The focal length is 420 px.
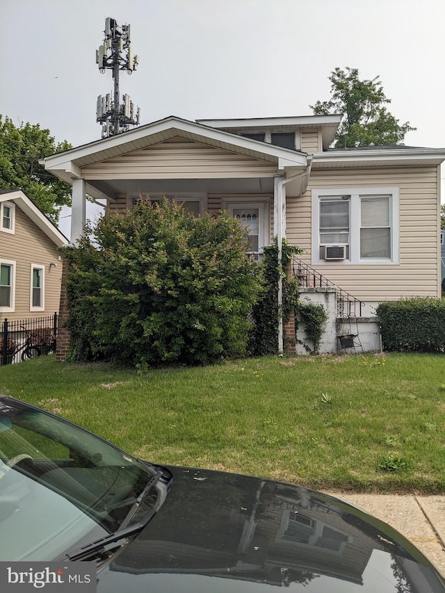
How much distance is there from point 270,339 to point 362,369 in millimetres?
2392

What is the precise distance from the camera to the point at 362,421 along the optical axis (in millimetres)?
4824

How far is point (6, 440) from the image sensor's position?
2004 millimetres

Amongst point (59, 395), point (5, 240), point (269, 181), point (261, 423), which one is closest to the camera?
point (261, 423)

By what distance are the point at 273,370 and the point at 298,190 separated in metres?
5.60

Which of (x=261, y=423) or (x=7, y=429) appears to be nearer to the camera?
(x=7, y=429)

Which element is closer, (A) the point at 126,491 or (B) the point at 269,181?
(A) the point at 126,491

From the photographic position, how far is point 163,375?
7.18 m

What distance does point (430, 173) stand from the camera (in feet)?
37.3

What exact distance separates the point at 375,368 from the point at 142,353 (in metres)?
4.20

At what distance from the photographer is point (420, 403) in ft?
17.7

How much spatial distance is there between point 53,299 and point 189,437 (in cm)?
1920

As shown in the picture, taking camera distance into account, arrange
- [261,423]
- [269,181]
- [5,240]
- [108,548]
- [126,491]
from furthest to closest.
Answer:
[5,240], [269,181], [261,423], [126,491], [108,548]

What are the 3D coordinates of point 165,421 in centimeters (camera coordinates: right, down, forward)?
(-68, 150, 503)

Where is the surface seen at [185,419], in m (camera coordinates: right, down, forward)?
(-0.44, 1.50, 5.09)

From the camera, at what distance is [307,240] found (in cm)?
1167

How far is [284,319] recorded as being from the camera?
30.3 feet

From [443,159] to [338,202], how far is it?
290 cm

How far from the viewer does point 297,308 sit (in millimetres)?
9336

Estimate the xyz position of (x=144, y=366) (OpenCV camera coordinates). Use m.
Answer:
(-1.42, 1.28, 7.62)

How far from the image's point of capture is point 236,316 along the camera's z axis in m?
7.97

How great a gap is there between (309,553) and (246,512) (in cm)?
37

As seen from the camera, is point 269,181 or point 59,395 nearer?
point 59,395
